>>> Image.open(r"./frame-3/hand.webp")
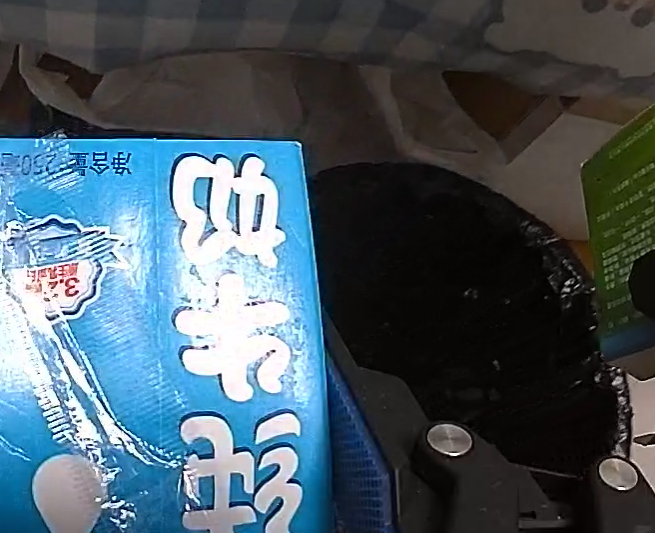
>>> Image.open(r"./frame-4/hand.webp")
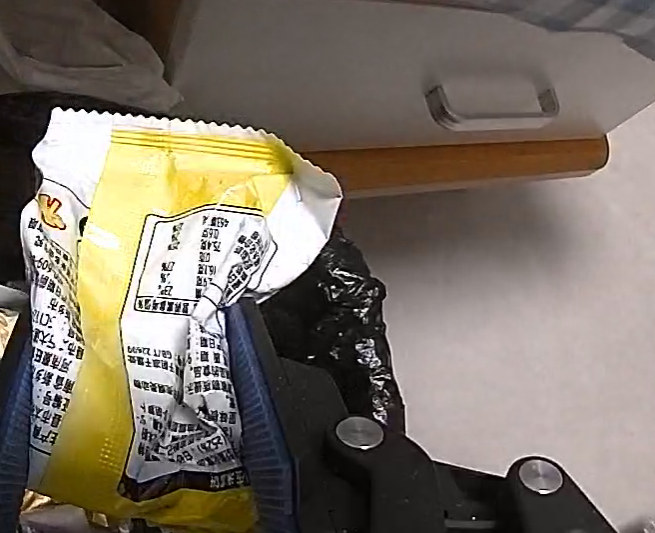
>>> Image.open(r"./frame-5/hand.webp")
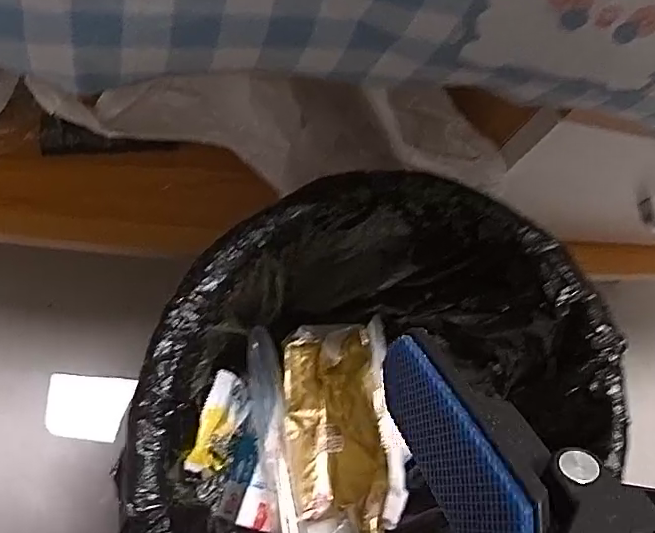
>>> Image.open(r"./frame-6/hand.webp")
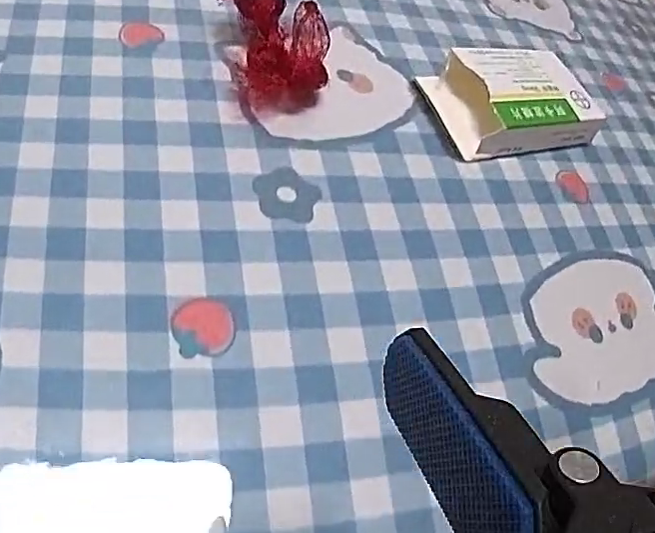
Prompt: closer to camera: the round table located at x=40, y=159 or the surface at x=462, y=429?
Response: the surface at x=462, y=429

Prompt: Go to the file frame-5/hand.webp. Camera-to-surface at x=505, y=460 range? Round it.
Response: about 3 inches

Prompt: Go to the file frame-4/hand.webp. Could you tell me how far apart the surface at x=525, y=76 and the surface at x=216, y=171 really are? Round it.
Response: about 11 inches

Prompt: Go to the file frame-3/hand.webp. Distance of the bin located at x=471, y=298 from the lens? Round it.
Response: about 15 inches

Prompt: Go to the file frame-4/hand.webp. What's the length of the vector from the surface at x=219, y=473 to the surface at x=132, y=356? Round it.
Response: about 1 inch

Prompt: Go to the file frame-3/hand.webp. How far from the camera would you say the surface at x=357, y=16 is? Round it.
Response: about 7 inches

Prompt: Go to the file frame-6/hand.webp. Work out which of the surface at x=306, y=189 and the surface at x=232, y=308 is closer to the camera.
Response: the surface at x=232, y=308

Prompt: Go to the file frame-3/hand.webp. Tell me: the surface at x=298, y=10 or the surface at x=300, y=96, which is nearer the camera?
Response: the surface at x=298, y=10

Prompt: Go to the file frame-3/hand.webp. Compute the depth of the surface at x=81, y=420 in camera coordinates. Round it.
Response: about 3 inches

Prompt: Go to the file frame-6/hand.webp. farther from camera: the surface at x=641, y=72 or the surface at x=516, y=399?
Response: the surface at x=641, y=72

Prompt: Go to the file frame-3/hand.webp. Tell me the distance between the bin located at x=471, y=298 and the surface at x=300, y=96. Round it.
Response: about 7 inches

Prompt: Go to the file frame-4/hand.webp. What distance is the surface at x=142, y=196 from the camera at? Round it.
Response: about 5 inches

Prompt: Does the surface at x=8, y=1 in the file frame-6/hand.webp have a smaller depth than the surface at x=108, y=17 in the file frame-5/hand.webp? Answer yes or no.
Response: no

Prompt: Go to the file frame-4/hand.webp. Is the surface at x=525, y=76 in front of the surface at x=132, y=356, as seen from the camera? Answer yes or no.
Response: no

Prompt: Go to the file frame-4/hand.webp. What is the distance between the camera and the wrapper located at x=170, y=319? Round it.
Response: about 4 inches

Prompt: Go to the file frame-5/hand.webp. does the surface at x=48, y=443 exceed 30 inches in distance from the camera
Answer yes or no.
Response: no

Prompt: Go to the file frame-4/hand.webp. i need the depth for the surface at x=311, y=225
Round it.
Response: about 5 inches

